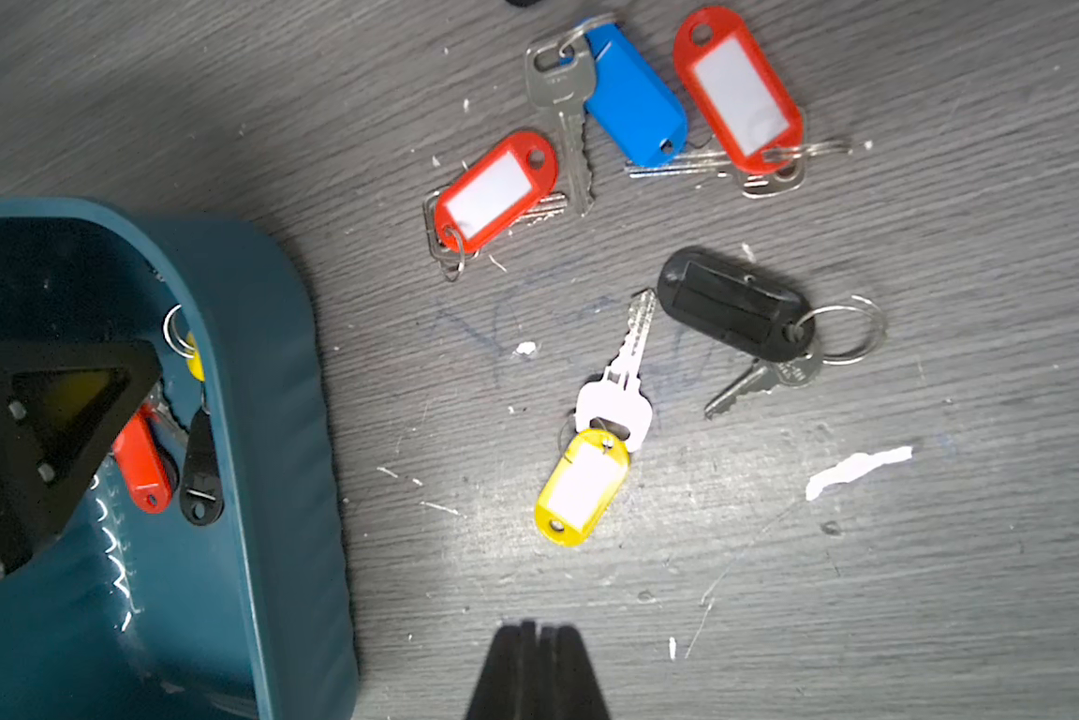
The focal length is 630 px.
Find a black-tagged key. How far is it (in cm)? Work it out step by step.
Pixel: (716, 296)
Edges: (662, 269), (811, 340)
Span in the image = √((811 - 662)² + (340 - 269)²) = 165 px
True span ≈ 4.9 cm
Distance from the camera = focal length × true span / span in the image = 630 × 4.9 / 165 = 18.7 cm
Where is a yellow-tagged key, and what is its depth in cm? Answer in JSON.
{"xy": [585, 484], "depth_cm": 22.4}
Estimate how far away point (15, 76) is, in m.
0.285
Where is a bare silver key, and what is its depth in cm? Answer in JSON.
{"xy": [560, 66], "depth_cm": 20.2}
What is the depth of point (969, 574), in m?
0.194
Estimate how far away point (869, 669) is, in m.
0.210
